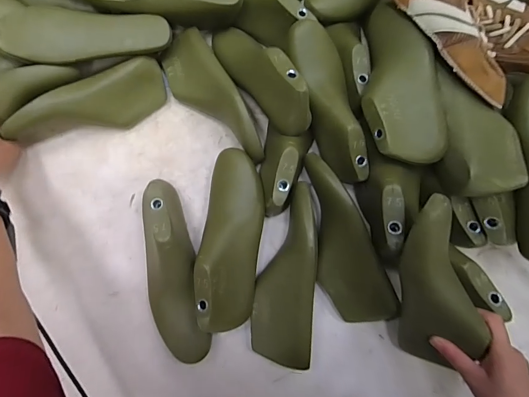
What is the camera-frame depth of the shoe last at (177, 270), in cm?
44.8
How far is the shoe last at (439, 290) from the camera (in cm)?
39.6
